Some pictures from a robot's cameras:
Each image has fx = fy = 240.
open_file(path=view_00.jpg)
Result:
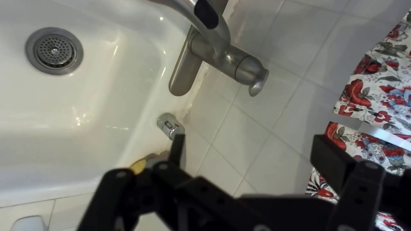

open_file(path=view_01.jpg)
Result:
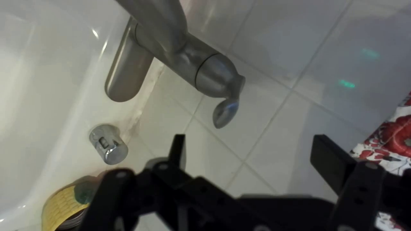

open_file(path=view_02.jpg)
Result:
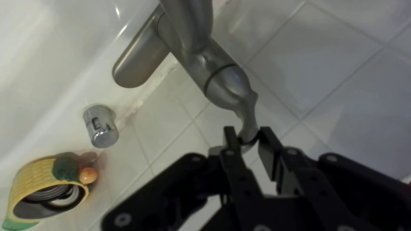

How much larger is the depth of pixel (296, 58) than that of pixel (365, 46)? 0.042 metres
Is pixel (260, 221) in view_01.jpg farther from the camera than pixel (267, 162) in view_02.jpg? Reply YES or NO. NO
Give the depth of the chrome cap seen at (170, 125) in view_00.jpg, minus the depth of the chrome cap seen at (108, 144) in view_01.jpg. 0.153 metres
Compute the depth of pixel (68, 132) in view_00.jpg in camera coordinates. 0.644 metres
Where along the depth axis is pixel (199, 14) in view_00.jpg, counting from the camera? 0.247 metres
